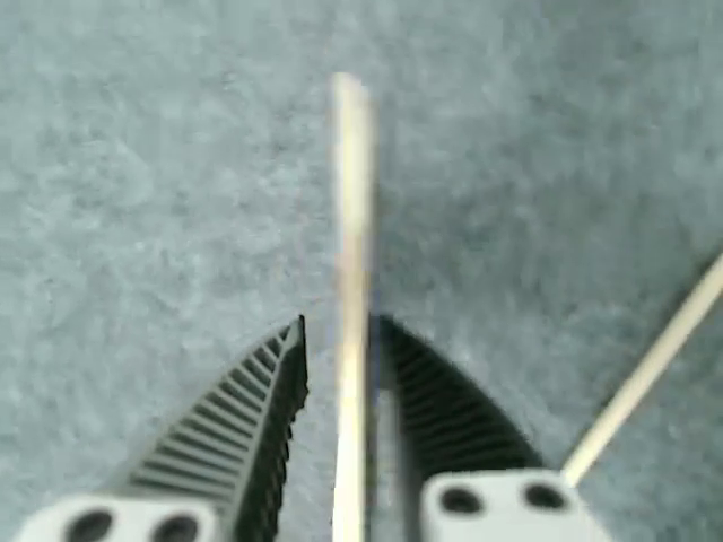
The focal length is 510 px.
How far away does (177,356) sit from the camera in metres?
0.181

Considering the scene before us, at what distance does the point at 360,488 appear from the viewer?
0.175m

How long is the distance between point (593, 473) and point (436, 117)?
121 millimetres

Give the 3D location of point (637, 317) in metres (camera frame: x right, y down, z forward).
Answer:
(0.083, 0.012, 0.153)

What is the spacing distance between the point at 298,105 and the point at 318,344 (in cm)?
8.2

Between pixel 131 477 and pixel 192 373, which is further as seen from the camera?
pixel 192 373

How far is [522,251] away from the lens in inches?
6.30

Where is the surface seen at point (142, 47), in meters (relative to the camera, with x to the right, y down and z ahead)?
(-0.078, -0.082, 0.184)

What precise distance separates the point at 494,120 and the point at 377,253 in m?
0.056

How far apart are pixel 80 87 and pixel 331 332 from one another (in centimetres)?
13.0

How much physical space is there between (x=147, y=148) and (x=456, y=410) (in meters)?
0.148

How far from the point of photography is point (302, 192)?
174 mm

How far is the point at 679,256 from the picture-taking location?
0.151 m

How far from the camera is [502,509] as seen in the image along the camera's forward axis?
0.231ft

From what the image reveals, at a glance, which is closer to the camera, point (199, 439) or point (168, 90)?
point (199, 439)

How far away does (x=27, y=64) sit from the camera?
0.194 metres

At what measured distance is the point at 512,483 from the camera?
2.93 inches

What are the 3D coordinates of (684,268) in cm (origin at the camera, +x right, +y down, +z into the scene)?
(9.5, -0.3, 15.1)

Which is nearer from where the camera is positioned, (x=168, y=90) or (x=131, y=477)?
(x=131, y=477)

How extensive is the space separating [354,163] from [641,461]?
5.05 inches

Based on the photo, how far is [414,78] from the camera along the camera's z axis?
0.167 metres
